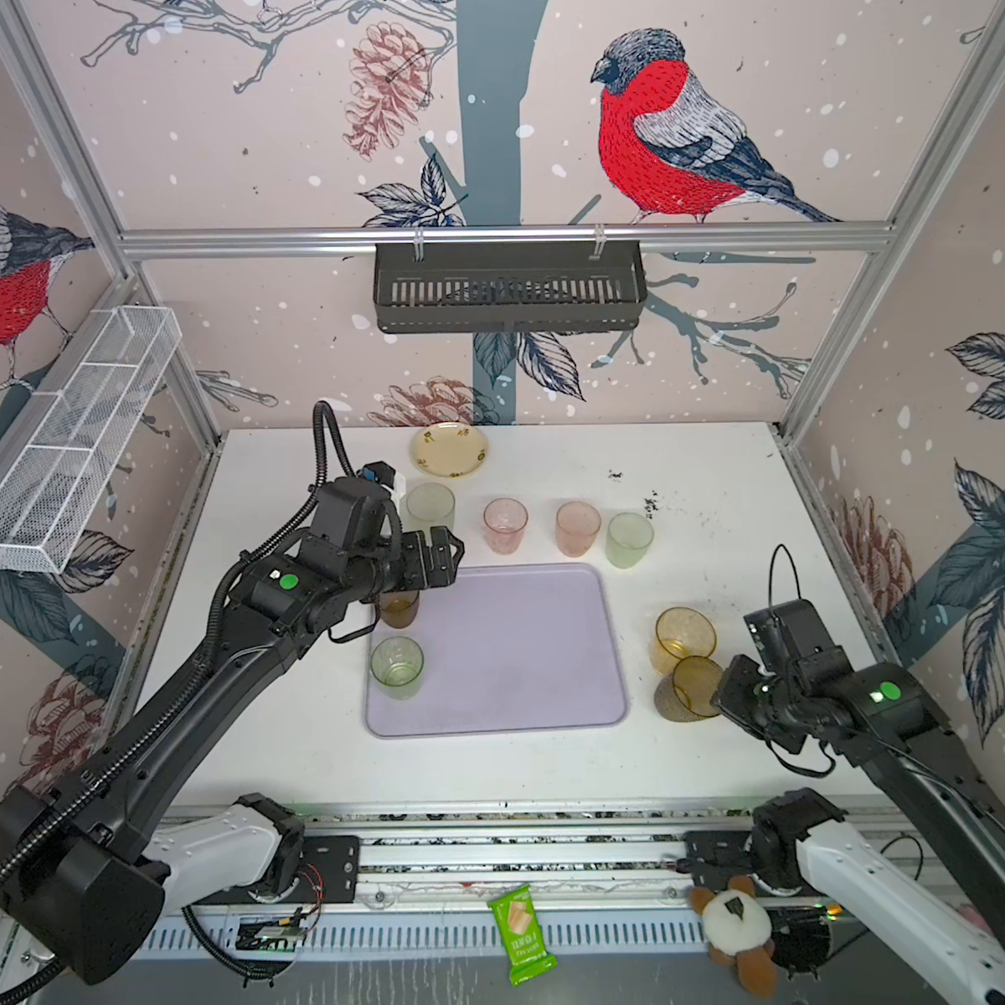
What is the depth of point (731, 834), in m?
0.761
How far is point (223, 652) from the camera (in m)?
0.476
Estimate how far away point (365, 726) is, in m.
0.852
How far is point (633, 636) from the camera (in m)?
0.945
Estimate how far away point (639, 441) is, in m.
1.212
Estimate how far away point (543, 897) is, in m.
0.733
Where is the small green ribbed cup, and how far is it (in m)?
(396, 661), 0.907 m
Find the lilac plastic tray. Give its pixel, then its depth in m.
(534, 647), 0.937 m
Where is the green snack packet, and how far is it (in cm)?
(517, 915), 70.1 cm
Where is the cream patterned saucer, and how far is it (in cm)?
(445, 450), 119.3 cm
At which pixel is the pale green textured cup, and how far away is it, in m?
(631, 533), 0.997 m
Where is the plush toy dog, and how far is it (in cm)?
(738, 928), 68.0 cm
